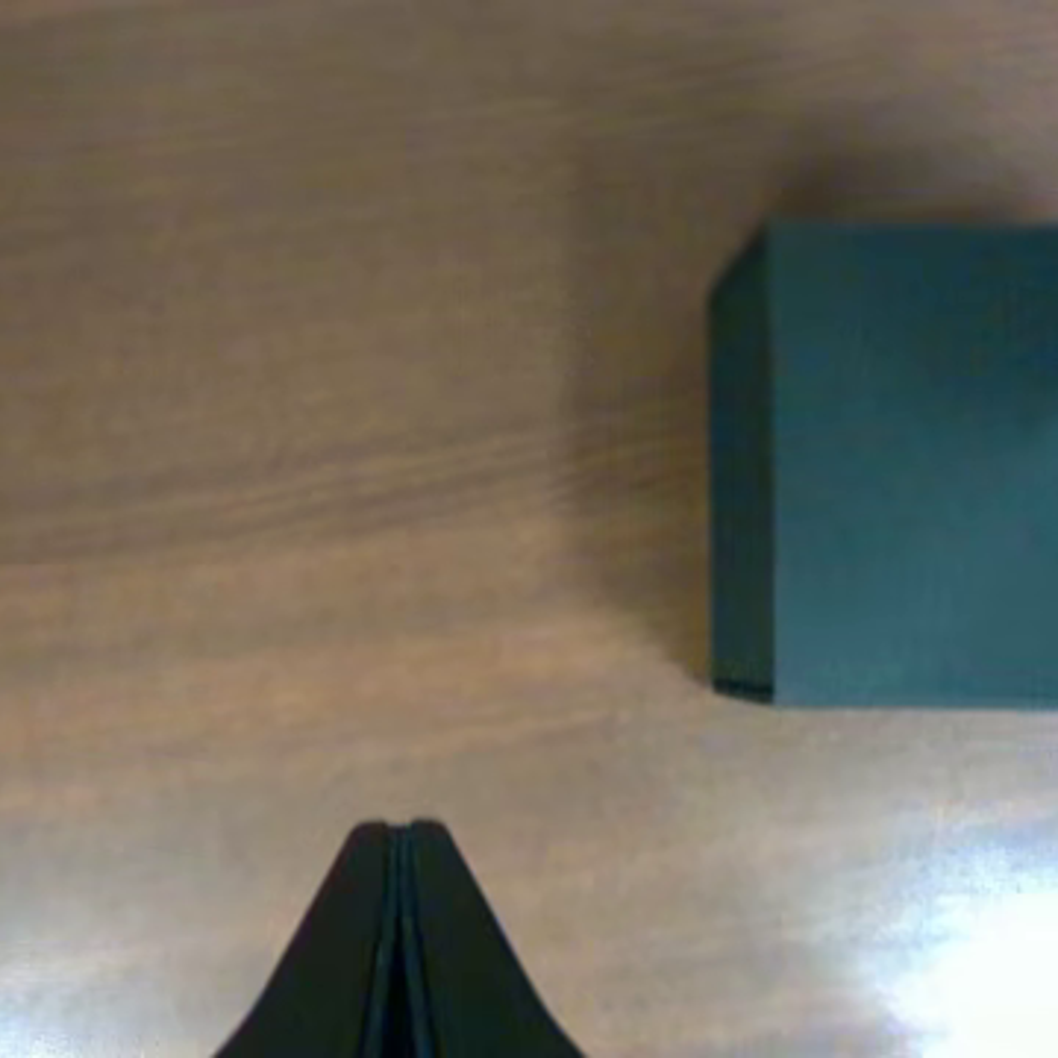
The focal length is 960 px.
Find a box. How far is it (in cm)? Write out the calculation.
Location: (1024, 445)
Edge pixels: (1027, 227), (1027, 706)
Apparent span = 706 - 227 = 479 px
Real span: about 17.7 cm
Depth = focal length * real span / apparent span = 960 * 17.7 / 479 = 35.5 cm
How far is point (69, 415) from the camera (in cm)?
44.7
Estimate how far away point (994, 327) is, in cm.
35.1
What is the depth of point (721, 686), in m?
0.413
